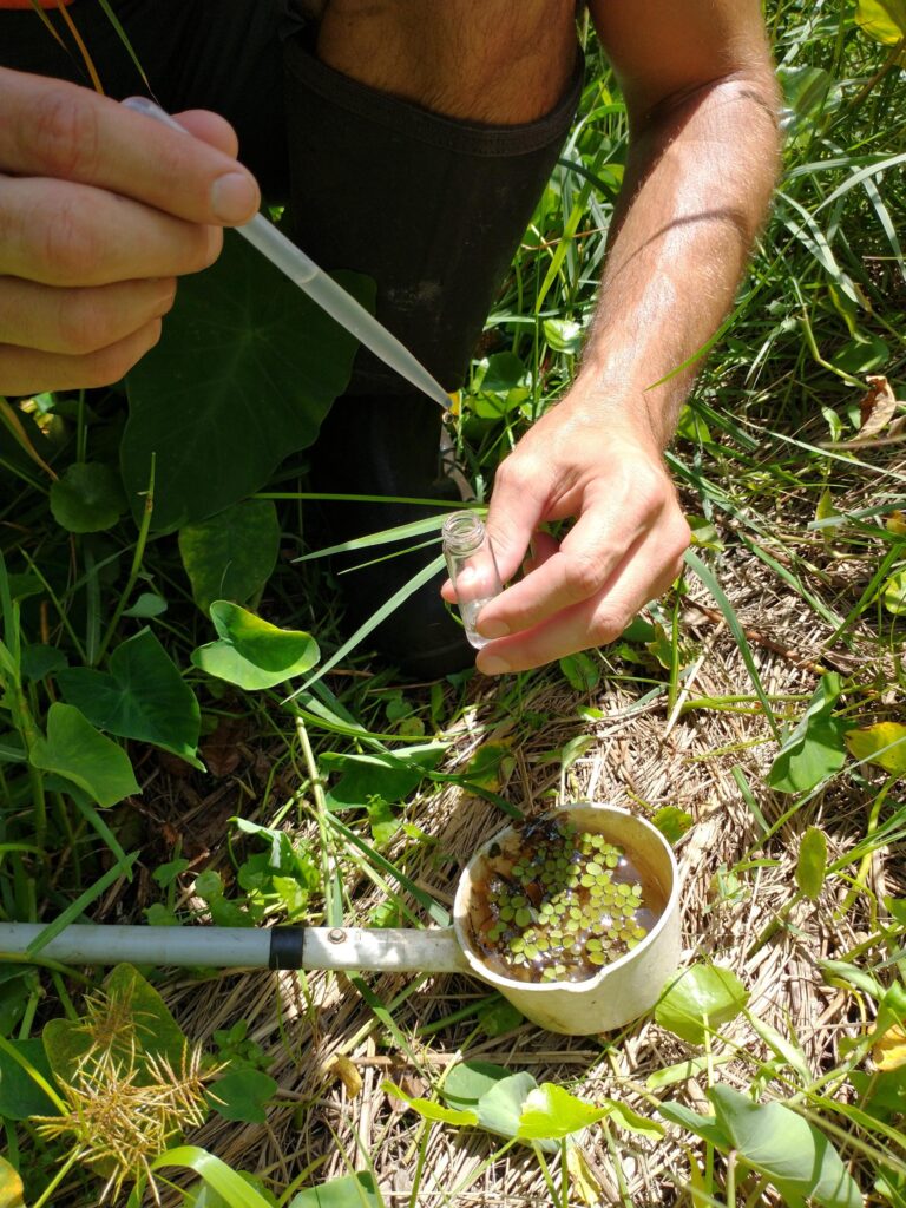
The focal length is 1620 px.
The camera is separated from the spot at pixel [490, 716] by 663 mm.
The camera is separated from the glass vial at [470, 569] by 538 mm.
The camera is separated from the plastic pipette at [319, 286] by 519 mm.
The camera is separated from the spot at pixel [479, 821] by 637 mm.
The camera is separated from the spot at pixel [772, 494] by 722 mm.
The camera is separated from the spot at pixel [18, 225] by 453 mm.
